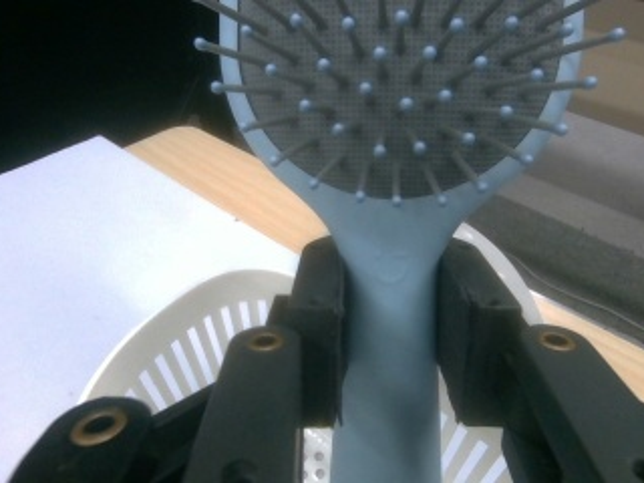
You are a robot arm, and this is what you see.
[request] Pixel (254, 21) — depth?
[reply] Approx. 78 mm.
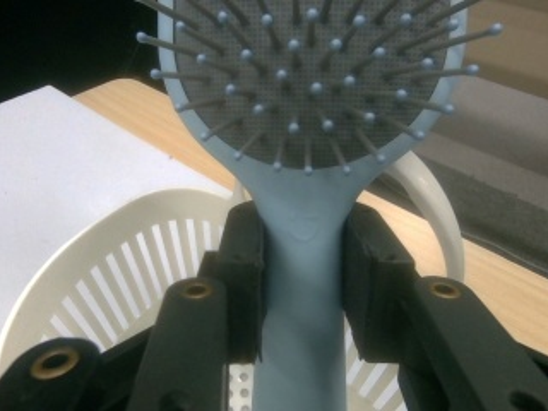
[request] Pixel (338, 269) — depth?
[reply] Approx. 93 mm.
